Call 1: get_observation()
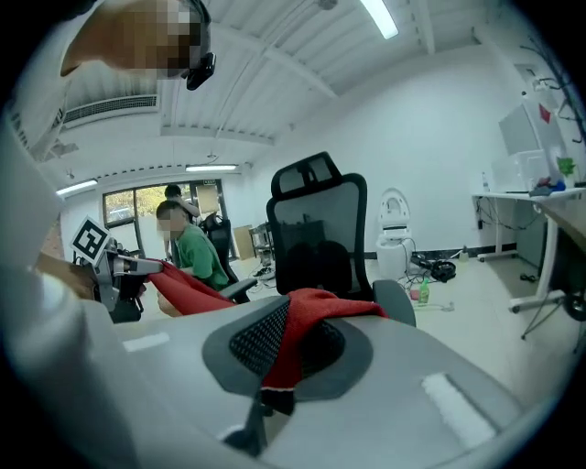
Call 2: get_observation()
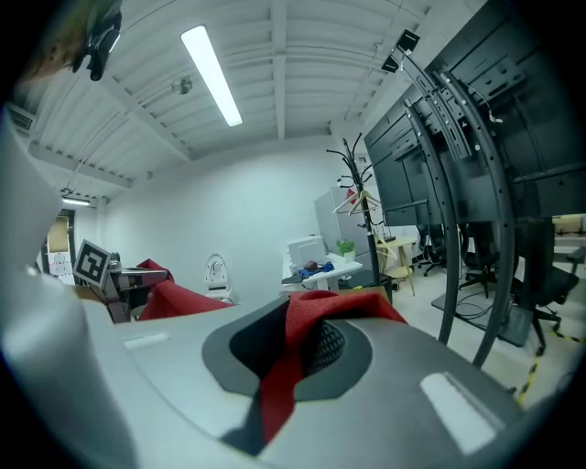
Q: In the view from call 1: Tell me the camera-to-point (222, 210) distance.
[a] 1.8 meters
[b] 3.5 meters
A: [b]
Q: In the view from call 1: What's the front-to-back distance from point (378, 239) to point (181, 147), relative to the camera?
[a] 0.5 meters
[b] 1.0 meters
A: [a]
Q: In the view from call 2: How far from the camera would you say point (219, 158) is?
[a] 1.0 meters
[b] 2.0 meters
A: [b]
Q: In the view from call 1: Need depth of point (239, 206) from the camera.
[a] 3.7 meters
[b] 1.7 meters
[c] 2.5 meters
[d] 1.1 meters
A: [a]
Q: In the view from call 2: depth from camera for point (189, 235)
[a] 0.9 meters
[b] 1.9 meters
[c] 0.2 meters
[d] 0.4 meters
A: [b]
